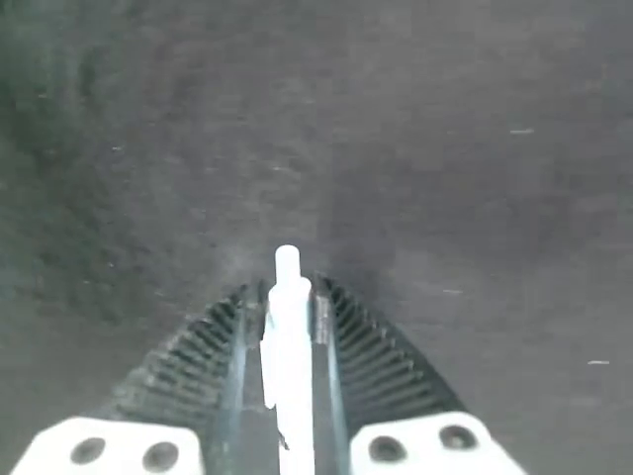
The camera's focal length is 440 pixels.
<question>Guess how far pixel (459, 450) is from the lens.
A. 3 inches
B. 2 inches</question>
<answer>A</answer>
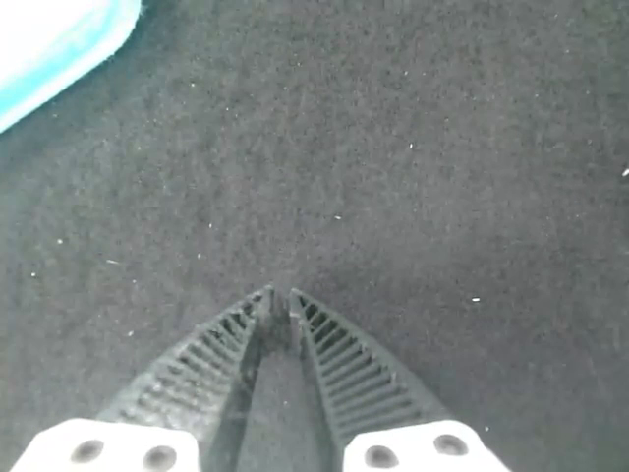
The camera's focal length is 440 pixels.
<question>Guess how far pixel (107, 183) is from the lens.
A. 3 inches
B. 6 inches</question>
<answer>B</answer>
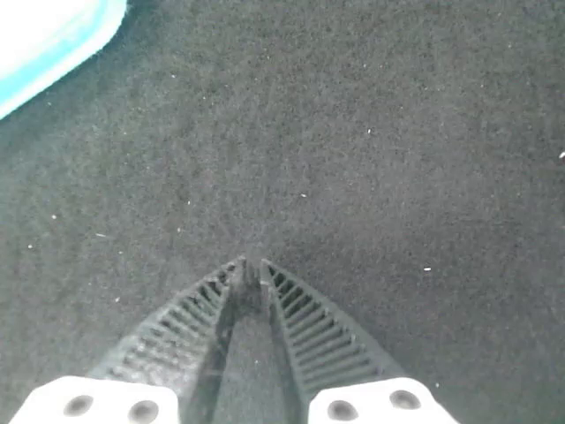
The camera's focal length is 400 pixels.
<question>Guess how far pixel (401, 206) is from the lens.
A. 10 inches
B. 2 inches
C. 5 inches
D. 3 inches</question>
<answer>C</answer>
